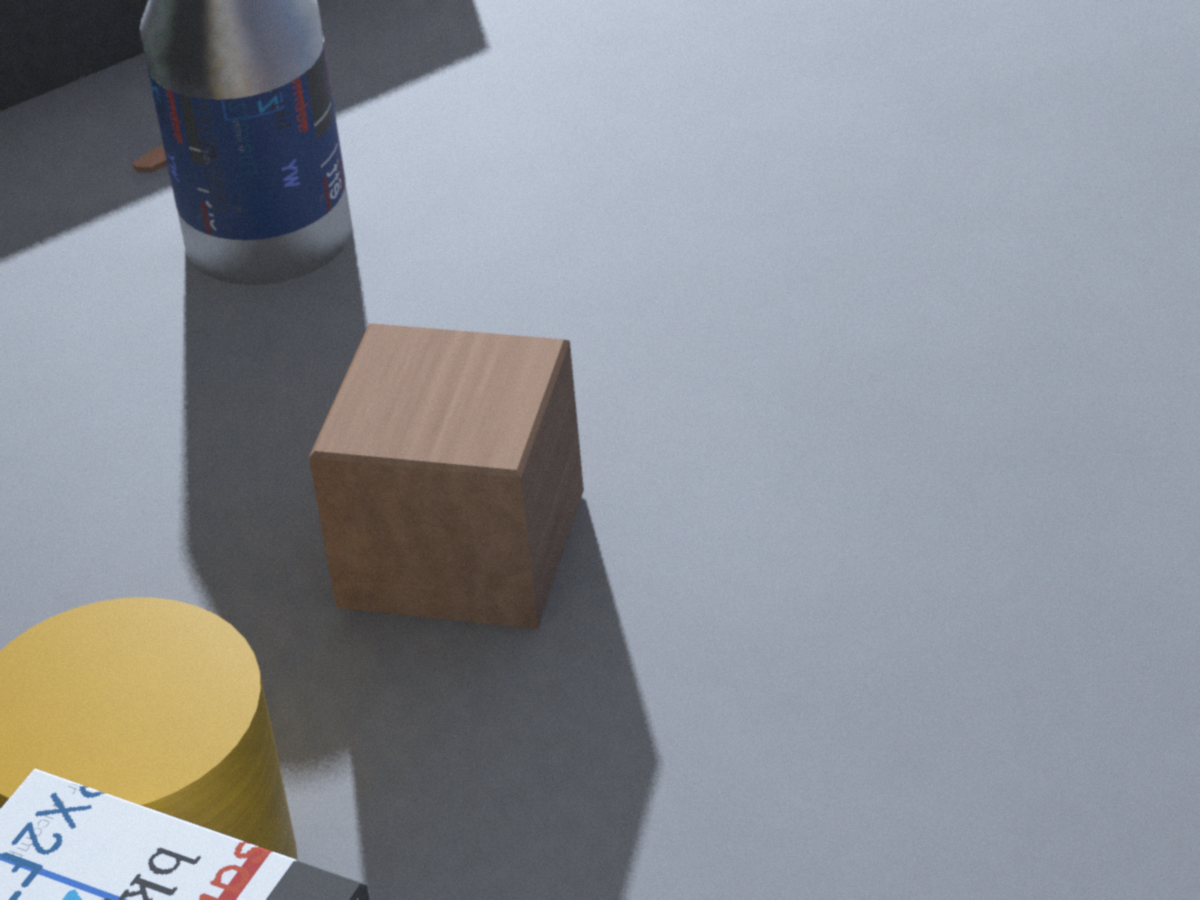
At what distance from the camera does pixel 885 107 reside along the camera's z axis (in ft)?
2.496

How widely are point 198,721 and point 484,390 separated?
11.6 cm

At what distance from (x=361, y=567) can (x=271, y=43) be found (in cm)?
14.9

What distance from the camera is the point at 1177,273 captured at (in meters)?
0.693

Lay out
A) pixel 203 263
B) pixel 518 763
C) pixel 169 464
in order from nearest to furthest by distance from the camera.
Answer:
pixel 518 763
pixel 169 464
pixel 203 263

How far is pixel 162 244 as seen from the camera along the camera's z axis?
2.405 ft

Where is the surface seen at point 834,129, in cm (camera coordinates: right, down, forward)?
(6.7, -9.1, 75.4)

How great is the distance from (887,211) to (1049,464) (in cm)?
11.2

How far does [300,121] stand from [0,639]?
16.1cm

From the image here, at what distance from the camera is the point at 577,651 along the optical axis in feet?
1.974

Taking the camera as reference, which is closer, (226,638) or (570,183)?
(226,638)

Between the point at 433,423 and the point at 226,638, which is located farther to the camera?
the point at 433,423

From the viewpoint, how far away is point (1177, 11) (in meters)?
0.789

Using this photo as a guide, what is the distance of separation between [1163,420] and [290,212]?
23.3 cm

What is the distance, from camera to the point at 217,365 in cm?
69.0

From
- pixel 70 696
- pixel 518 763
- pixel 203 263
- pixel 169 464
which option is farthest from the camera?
pixel 203 263

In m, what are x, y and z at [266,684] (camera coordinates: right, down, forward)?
(-0.075, 0.053, 0.600)

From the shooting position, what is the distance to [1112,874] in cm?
54.2

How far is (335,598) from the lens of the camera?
0.614m

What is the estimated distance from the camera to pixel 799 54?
0.785 meters

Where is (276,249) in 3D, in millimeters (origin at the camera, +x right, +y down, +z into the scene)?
(-86, -54, 709)

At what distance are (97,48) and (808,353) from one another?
256 mm
